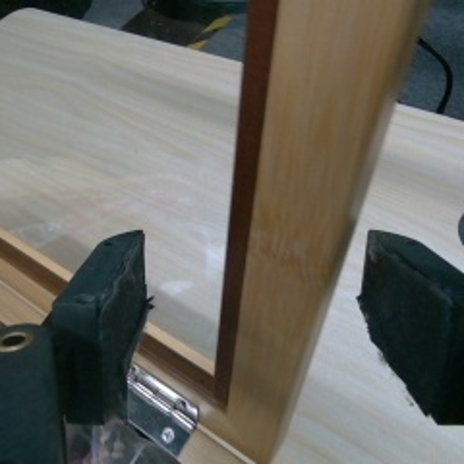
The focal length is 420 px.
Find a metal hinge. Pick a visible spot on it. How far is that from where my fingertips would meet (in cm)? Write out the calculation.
Where the fingertips would meet: pixel (250, 256), depth ≈ 11.2 cm
Metal hinge: pixel (163, 414), depth ≈ 15.2 cm
Forward = object depth - fingertip depth = 15.2 - 11.2 = 4.0 cm
Right of the fingertips ≈ -2.8 cm
Down from the fingertips ≈ 6.0 cm
Straight-line distance = √(forward² + right² + down²) = √(4.0² + (-2.8)² + 6.0²) = 7.7 cm
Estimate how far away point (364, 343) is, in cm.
22.6
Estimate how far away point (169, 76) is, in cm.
37.9
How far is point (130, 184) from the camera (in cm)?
31.4
